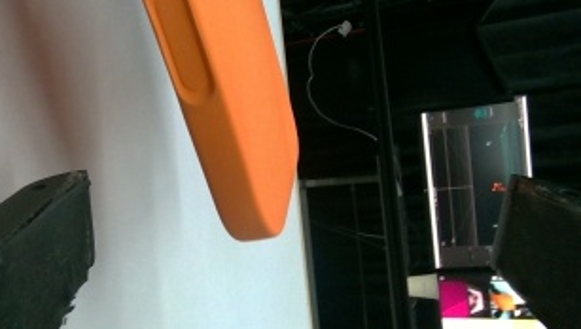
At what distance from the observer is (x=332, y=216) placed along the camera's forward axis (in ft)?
5.379

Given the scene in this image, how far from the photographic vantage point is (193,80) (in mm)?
84

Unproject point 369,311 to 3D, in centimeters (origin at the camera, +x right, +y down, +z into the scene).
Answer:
(30.4, 57.1, 165.2)

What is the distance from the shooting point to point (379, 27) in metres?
1.065

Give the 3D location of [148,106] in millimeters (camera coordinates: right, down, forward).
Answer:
(-67, -27, 189)

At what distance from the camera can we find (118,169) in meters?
0.164

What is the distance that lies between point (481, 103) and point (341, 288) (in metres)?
0.863

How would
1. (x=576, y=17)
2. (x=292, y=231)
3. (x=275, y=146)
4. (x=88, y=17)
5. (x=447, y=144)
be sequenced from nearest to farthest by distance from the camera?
(x=275, y=146) → (x=88, y=17) → (x=292, y=231) → (x=447, y=144) → (x=576, y=17)

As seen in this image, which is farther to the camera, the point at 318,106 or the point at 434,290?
the point at 318,106

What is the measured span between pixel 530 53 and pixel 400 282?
1034 millimetres

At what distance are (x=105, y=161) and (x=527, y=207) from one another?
0.456 feet

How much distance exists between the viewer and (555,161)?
5.145 ft

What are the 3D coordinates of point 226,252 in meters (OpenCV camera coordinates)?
(-0.041, 0.056, 0.260)

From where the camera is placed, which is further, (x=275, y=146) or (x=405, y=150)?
(x=405, y=150)

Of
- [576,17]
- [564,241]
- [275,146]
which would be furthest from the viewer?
[576,17]

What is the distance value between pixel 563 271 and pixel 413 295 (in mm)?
1267

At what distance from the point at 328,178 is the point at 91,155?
1.485 metres

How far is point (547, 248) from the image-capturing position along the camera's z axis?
8.3 cm

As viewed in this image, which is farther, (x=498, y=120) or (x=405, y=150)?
(x=405, y=150)

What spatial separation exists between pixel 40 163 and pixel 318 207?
1.541 m

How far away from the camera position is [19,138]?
0.393ft

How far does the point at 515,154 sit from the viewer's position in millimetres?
1339

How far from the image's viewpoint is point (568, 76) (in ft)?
5.035
